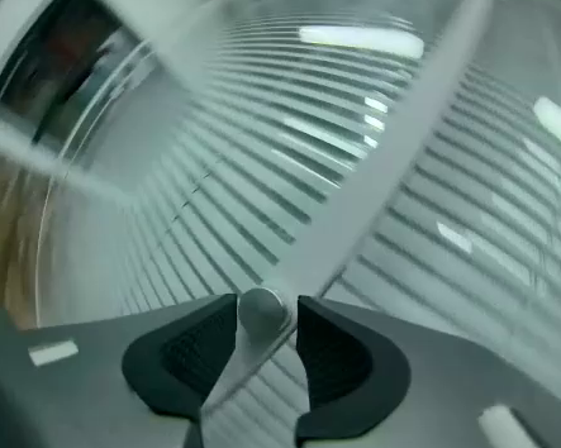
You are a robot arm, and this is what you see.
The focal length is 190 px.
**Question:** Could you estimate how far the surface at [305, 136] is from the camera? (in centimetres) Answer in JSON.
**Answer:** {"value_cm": 17.3}

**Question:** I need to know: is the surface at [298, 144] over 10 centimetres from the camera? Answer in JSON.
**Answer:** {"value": true}

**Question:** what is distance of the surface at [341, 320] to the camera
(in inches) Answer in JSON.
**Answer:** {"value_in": 2.8}

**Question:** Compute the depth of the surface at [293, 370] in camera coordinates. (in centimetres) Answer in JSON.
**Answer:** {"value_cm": 11.7}

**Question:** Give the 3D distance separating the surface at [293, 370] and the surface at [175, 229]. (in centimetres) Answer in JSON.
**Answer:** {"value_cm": 19.7}

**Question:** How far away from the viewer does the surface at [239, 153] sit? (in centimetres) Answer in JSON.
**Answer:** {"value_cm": 20.4}

